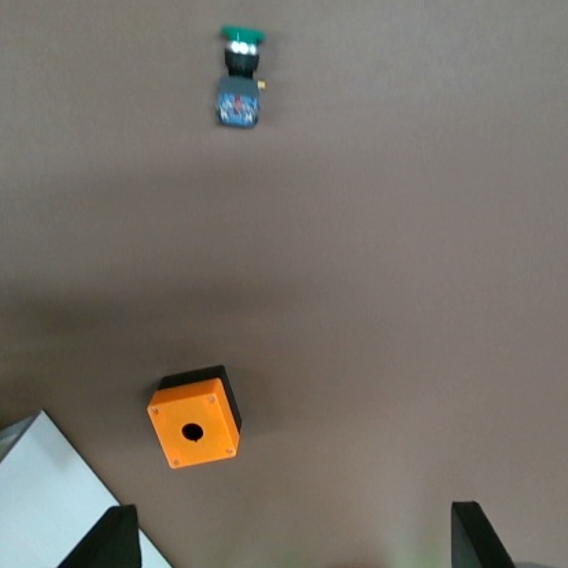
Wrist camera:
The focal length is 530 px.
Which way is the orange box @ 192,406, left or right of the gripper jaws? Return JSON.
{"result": "left"}

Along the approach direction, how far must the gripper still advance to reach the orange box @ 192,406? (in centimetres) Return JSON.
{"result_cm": 36.0}

